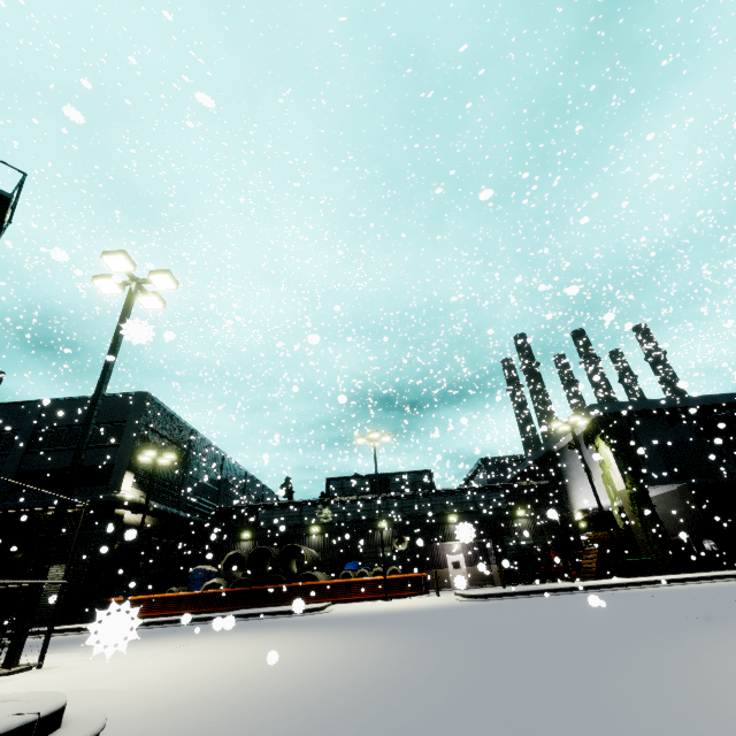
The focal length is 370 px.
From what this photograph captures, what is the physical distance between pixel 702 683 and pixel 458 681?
246 centimetres

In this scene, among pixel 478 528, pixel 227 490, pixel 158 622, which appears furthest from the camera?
pixel 227 490

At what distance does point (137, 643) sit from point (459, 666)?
11426 millimetres

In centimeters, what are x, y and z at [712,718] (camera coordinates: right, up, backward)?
(270, -274, -288)

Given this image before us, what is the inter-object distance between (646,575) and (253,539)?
28348mm

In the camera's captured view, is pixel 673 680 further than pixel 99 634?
Yes

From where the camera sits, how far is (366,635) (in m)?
9.10

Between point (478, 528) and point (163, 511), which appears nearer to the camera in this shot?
point (163, 511)

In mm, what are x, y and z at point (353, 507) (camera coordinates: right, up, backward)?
(-1292, -12553, -33062)

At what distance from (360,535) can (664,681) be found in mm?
30333

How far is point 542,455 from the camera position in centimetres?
3438

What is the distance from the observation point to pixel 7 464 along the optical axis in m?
26.2

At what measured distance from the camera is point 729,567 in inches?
843

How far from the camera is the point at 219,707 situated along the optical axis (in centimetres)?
419

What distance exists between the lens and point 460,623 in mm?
9859

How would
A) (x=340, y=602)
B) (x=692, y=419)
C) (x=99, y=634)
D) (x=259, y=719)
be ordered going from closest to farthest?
(x=99, y=634) → (x=259, y=719) → (x=340, y=602) → (x=692, y=419)

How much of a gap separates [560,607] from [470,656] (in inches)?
319

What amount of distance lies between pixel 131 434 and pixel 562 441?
33862 millimetres

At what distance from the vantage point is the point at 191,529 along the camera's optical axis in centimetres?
3416

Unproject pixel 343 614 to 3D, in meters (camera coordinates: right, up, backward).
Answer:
(-1.08, -10.74, -16.02)

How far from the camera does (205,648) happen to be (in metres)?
9.23

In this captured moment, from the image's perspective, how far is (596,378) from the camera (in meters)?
10.6

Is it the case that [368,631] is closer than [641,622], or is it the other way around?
[641,622]
